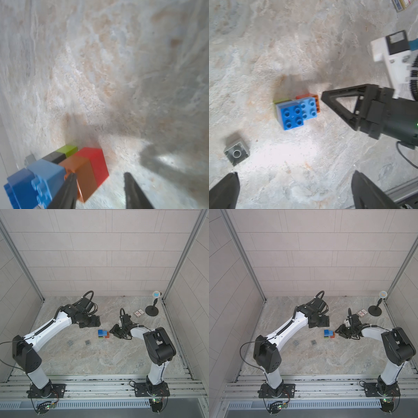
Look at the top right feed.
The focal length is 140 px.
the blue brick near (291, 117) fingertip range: 0.128 m
